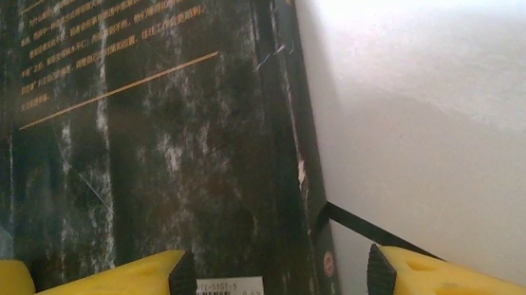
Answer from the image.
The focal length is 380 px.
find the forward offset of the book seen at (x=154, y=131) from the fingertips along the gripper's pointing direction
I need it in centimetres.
4

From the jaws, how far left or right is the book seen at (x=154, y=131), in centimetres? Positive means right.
-4

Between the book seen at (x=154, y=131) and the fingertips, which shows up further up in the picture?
the book seen at (x=154, y=131)

